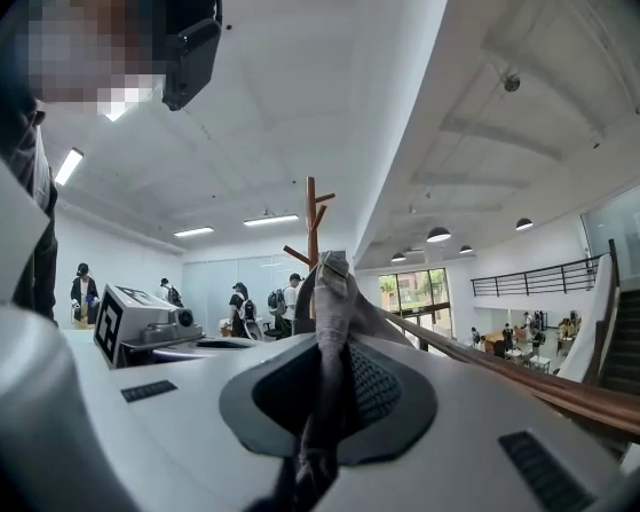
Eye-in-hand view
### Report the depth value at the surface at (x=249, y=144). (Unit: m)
It's roughly 2.558 m from the lens.

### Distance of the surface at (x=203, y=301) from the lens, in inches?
Close to 183.0 in.

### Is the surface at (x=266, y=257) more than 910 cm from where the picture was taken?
no

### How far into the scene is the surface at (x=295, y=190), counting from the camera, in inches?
I'd estimate 155.7 in.

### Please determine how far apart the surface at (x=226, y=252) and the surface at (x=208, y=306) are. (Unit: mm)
My estimate is 1669 mm.

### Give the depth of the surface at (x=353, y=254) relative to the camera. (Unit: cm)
Its depth is about 439.9 cm.

